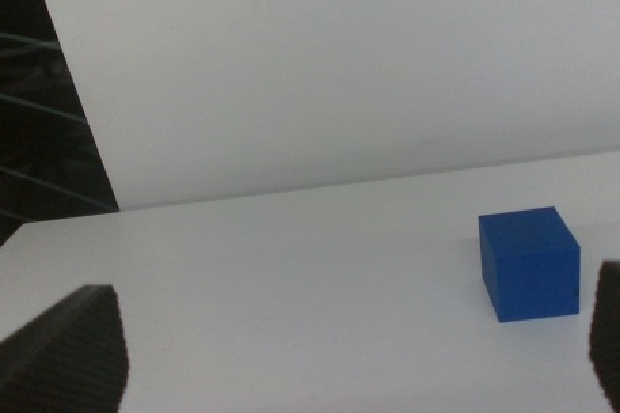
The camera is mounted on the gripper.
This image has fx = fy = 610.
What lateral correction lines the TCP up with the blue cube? right 11.5 centimeters
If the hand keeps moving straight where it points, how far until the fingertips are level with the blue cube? 22.9 centimeters
